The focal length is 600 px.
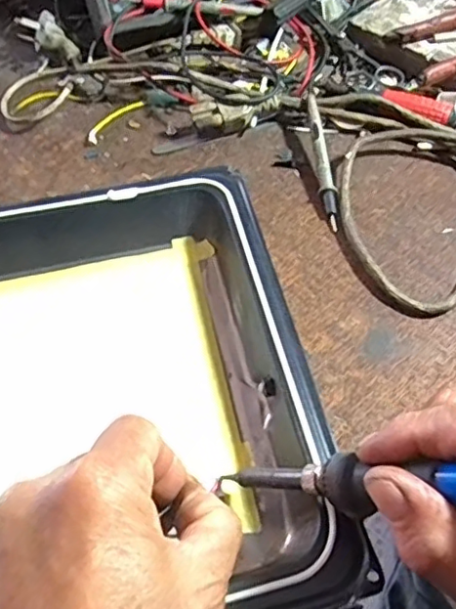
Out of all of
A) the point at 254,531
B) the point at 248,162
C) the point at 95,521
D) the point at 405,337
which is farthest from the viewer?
the point at 248,162

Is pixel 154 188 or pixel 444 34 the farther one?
pixel 444 34

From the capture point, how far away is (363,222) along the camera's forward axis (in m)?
0.40

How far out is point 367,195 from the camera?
1.347ft

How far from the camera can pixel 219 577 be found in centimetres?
22.5

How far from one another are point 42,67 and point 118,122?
0.11m

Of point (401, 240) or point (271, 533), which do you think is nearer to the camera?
point (271, 533)

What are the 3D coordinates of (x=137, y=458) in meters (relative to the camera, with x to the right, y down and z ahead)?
(-0.032, 0.055, 0.220)

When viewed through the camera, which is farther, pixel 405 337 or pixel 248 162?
pixel 248 162

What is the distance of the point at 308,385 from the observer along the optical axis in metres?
0.29

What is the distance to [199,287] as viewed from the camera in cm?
36.9

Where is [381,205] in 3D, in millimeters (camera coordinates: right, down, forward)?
(106, -68, 405)

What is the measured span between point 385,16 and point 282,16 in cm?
9.1

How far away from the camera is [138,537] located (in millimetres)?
204

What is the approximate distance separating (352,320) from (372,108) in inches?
7.35

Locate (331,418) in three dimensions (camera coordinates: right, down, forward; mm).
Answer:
(55, 60, 316)

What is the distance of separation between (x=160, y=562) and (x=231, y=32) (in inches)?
17.84

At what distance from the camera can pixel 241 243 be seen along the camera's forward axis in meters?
0.35

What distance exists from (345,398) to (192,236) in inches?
5.71

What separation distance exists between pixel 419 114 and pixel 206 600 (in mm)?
360

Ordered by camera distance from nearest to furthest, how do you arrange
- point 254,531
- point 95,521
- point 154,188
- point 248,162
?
point 95,521 < point 254,531 < point 154,188 < point 248,162

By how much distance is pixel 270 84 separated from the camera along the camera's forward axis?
0.48m

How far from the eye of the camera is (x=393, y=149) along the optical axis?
438 mm
